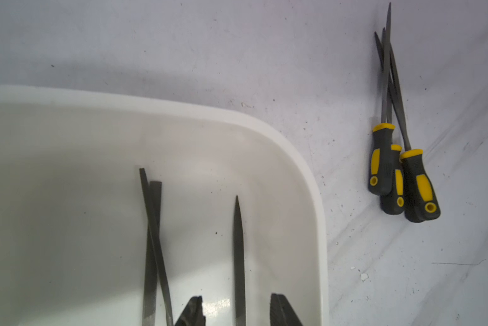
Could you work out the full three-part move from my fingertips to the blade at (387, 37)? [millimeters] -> Along the gripper's own axes, the blade at (387, 37) is offset from the fingertips by 158 mm to the right, 115 mm up and 193 mm forward.
